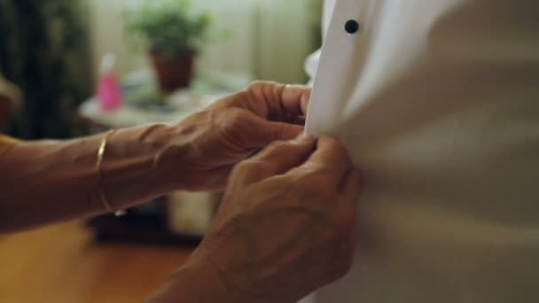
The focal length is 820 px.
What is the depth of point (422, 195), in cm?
97.6
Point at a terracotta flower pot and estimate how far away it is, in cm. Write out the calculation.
Location: (173, 70)
Opposite edges: (152, 61), (191, 75)
Size in the image = sqrt((191 - 152)**2 + (75 - 61)**2) = 41 px
Real size ~ 12.6 cm
Distance = focal length * real size / size in the image = 820 * 12.6 / 41 = 252.0 cm
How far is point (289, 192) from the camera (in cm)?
95.2
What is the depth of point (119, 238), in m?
2.549
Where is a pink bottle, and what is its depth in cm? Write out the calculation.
Location: (109, 85)
Opposite edges: (107, 54), (110, 111)
Size in the image = sqrt((110 - 107)**2 + (111 - 54)**2) = 57 px
Real size ~ 16.4 cm
Distance = focal length * real size / size in the image = 820 * 16.4 / 57 = 235.9 cm
